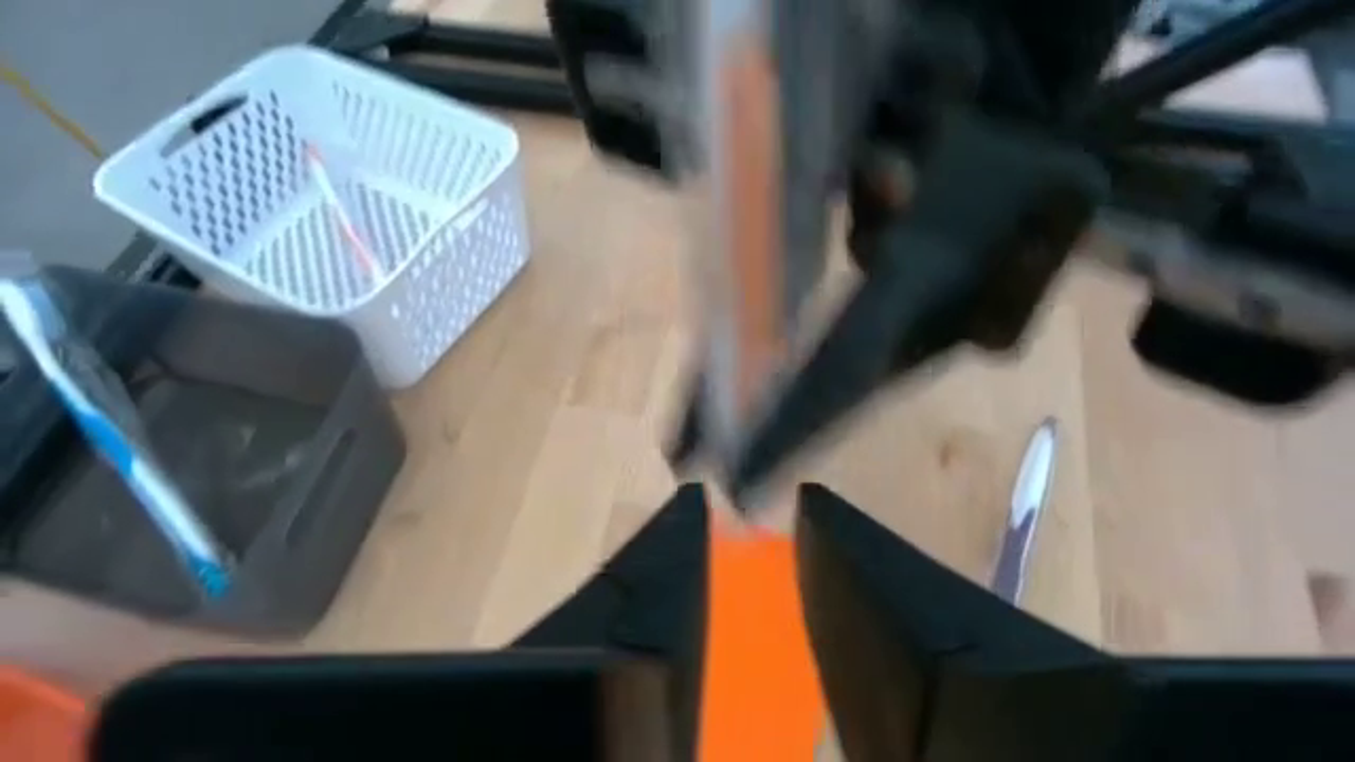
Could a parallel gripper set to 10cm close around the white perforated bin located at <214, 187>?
No.
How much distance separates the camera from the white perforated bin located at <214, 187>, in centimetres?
41.1cm.
